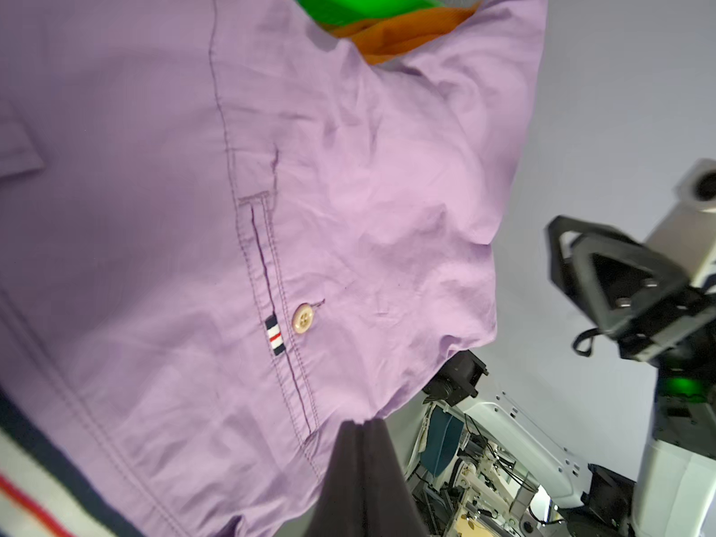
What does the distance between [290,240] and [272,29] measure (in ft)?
0.260

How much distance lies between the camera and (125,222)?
88 millimetres

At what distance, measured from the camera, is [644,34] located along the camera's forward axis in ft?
1.562

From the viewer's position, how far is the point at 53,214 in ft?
0.242

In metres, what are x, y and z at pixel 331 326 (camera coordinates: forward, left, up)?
(0.186, 0.016, -0.033)

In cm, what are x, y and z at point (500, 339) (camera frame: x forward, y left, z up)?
(75.7, -35.4, -16.6)

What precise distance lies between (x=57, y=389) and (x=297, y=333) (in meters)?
0.096

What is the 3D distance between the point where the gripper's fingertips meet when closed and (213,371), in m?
0.064

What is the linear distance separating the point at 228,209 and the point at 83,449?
8.1cm

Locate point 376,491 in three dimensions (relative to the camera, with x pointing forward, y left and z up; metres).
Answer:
(0.062, -0.004, -0.043)

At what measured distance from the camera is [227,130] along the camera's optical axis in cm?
10.8

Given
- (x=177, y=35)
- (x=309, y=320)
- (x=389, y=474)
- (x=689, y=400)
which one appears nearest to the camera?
(x=389, y=474)

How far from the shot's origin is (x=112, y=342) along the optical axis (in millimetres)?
88

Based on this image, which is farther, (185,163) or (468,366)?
(468,366)

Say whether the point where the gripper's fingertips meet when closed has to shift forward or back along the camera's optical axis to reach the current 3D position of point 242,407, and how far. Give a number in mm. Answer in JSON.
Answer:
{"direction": "forward", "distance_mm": 41}

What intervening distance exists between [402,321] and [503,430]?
1.280 ft

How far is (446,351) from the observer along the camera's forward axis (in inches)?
11.13

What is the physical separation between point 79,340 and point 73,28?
7.5 cm

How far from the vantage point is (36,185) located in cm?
7.0

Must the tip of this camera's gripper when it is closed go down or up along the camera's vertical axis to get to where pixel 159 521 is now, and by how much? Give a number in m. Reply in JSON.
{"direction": "down", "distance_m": 0.037}

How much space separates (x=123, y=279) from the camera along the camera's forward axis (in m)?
0.089

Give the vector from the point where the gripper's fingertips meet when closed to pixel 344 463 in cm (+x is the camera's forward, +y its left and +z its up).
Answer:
(-2.4, 0.2, 0.6)

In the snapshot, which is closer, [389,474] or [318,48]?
[389,474]

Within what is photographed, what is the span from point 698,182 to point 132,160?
1.120 ft

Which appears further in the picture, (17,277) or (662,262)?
(662,262)

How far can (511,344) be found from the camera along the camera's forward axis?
0.742 metres

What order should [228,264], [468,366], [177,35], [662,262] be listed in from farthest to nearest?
[468,366] > [662,262] > [228,264] > [177,35]
